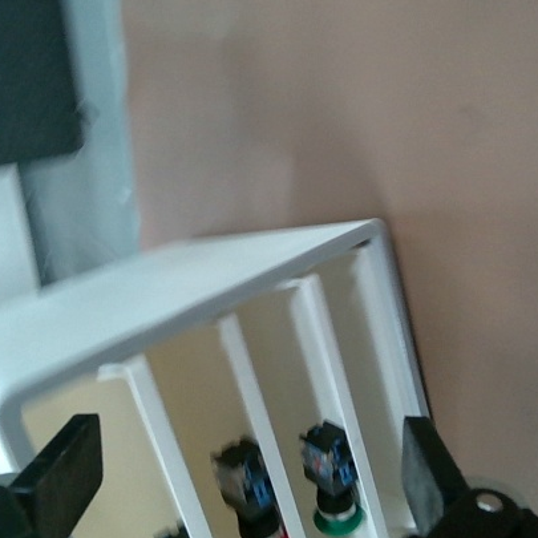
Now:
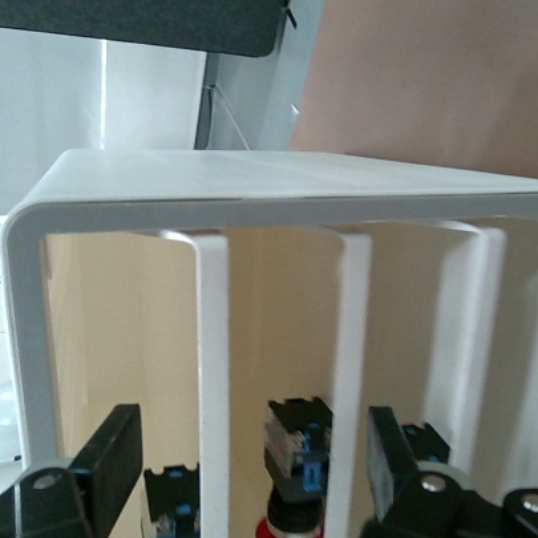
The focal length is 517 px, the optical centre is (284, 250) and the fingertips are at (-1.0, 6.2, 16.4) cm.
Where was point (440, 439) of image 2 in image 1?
[336, 426]
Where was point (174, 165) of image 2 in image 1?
[70, 309]
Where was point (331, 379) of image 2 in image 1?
[247, 418]
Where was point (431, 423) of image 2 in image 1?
[328, 418]
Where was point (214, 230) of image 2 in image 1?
[133, 352]
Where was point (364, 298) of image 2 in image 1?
[247, 355]
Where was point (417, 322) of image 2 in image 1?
[290, 353]
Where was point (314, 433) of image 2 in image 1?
[250, 460]
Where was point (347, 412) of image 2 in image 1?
[267, 435]
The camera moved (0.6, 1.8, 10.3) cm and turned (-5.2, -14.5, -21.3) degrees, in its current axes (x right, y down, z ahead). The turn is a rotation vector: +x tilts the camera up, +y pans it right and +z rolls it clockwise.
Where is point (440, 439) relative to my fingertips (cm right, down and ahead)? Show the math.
Match in image 1: (336, 426)
Lens distortion: small
With the camera's turn undone = (336, 426) rotated by (5.2, 14.5, 21.3) degrees = (406, 413)
Disparity in x = 406 - 440 = -34 px
Pixels from centre = 406 - 284 = 122 px
Depth = (focal length · move right - pixels from centre · move ahead) / disparity = (517 · 0.6 - 122 · 10.3) / (-34) = (310.2 - 1256.6) / (-34) = -946.4 / (-34) = 27.8 cm
Right of the camera = (x - centre x) · depth / focal length = (440 - 284) · 27.8 / 517 = 8.4 cm
Down from the camera = (y - centre y) · depth / focal length = (439 - 250) · 27.8 / 517 = 10.2 cm
From the fingertips = (right, down, depth) - fingertips = (8.4, 10.2, 27.8) - (-1.0, 6.2, 16.4) = (9.4, 4.0, 11.4) cm
Between the fingers? no
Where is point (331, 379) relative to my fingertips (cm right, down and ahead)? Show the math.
Match in image 1: (247, 418)
Lens distortion: small
With the camera's turn undone = (247, 418) rotated by (5.2, 14.5, 21.3) degrees = (326, 368)
Disparity in y = 368 - 379 = -11 px
Pixels from centre = 368 - 250 = 118 px
Depth = (focal length · move down - pixels from centre · move ahead) / disparity = (517 · 1.8 - 118 · 10.3) / (-11) = (930.6 - 1215.4) / (-11) = -284.8 / (-11) = 25.9 cm
Right of the camera = (x - centre x) · depth / focal length = (331 - 284) · 25.9 / 517 = 2.4 cm
Down from the camera = (y - centre y) · depth / focal length = (379 - 250) · 25.9 / 517 = 6.5 cm
From the fingertips = (right, down, depth) - fingertips = (2.4, 6.5, 25.9) - (-1.0, 6.2, 16.4) = (3.4, 0.3, 9.5) cm
Between the fingers? no
